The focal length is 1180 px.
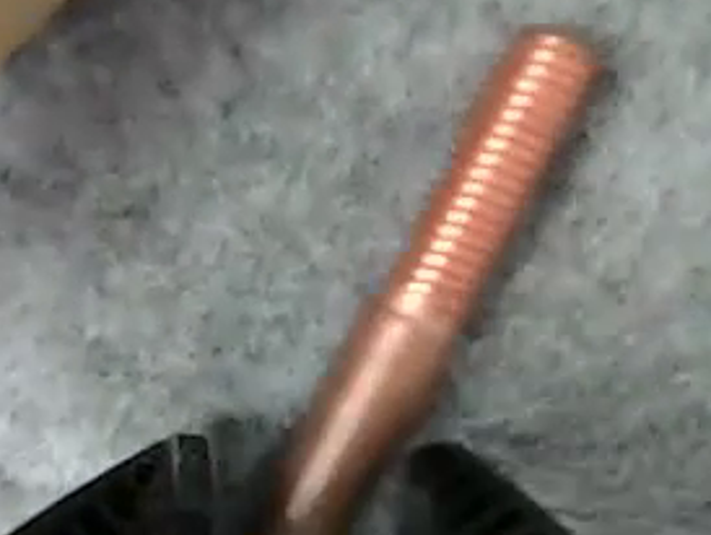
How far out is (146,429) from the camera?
11.8 cm

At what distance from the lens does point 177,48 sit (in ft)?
0.363

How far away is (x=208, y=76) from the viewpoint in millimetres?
111

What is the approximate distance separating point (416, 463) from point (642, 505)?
0.075ft

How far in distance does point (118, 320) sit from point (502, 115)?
0.042 metres

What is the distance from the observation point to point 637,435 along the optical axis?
11.8 cm

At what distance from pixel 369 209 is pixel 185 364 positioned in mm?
24

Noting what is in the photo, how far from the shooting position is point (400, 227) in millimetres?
114

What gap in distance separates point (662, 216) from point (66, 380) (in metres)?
0.060

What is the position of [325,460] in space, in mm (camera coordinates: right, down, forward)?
(-3, 19, 116)

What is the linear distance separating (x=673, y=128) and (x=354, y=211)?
0.030 metres

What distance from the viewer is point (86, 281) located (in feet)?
0.377

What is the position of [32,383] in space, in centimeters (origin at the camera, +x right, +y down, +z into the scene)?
(-3.3, 1.2, 11.7)

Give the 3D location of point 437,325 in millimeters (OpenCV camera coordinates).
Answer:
(8, 5, 111)

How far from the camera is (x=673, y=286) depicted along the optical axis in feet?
0.377

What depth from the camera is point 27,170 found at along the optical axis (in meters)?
0.113

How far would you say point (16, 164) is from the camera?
0.370 ft
